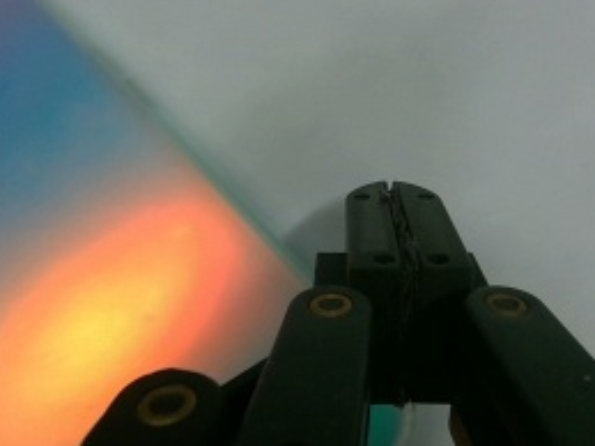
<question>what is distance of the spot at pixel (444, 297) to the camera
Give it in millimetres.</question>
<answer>73</answer>
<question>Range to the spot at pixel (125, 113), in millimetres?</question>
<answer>125</answer>
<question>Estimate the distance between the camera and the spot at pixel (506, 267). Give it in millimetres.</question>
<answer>105</answer>
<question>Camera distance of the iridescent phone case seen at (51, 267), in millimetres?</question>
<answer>115</answer>
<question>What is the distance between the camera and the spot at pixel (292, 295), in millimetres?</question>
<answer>108</answer>
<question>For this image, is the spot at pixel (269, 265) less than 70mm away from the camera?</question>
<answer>No</answer>
